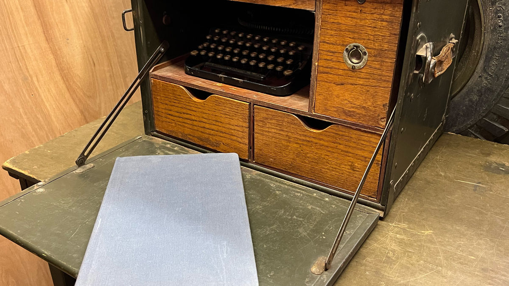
Prompt: Find the depth of the metal support rod at 357,194. Reply in plain English.
Response: I'd estimate 1.18 meters.

Prompt: Range to the drawer front at 315,150? Reply in plain English.
Response: 1.33 meters from the camera.

Prompt: the depth at the typewriter? Reply in plain English.
Response: I'd estimate 1.42 meters.

Prompt: At what distance from the camera does the point at 384,29 appear? Reply in plain English.
Response: I'd estimate 1.17 meters.

